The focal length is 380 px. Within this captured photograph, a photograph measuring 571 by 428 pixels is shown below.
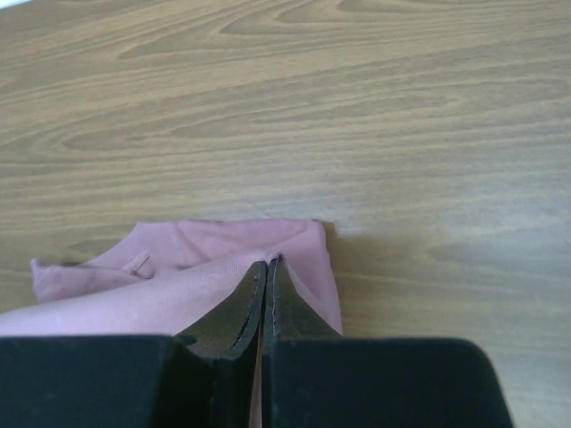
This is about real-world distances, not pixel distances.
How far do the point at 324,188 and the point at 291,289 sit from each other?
0.159 metres

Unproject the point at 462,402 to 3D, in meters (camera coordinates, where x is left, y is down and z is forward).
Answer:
(-0.014, 0.015, 0.030)

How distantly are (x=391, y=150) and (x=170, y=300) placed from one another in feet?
0.620

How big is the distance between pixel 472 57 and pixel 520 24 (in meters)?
0.031

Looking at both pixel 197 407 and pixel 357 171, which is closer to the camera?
pixel 197 407

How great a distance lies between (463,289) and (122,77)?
308 mm

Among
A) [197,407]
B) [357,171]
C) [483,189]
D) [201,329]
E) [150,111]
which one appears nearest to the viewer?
[197,407]

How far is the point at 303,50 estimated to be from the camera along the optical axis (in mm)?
269

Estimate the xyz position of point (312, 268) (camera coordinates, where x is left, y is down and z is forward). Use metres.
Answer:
(-0.018, 0.036, 0.248)

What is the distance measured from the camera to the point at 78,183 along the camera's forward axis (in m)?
0.330

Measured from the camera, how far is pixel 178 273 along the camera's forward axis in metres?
0.282

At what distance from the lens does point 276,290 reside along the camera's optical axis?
0.106 m

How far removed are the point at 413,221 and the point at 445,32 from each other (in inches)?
4.77

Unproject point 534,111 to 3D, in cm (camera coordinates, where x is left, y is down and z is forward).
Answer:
(-14.6, -6.0, 22.2)

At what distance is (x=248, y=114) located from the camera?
0.280 metres

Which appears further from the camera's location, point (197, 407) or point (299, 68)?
point (299, 68)

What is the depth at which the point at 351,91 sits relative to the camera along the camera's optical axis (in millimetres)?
257

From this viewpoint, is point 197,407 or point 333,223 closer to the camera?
point 197,407

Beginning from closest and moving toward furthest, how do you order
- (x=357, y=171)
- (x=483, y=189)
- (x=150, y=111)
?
(x=483, y=189)
(x=357, y=171)
(x=150, y=111)

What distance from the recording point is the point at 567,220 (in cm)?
21.5

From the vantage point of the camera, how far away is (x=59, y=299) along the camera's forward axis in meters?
0.318

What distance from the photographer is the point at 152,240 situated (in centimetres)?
29.8

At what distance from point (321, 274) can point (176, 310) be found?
0.112 metres
